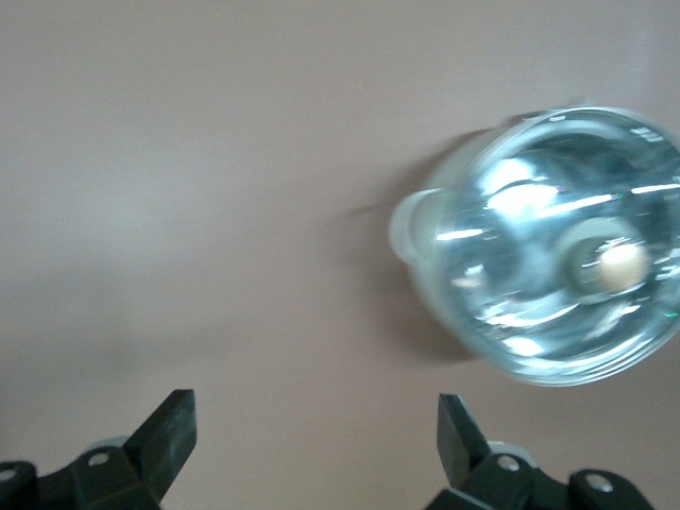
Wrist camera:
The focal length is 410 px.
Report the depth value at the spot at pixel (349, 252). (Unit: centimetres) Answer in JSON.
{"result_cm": 48.1}
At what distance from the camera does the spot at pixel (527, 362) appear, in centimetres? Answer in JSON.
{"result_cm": 36.9}
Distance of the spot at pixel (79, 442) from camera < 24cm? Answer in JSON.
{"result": false}
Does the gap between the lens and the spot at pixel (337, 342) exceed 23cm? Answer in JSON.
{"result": true}
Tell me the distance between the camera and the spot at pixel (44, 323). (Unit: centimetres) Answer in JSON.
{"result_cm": 48.4}
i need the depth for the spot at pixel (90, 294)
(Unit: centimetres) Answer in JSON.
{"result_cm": 48.1}
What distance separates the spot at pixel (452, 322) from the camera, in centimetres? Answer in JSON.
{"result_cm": 36.1}
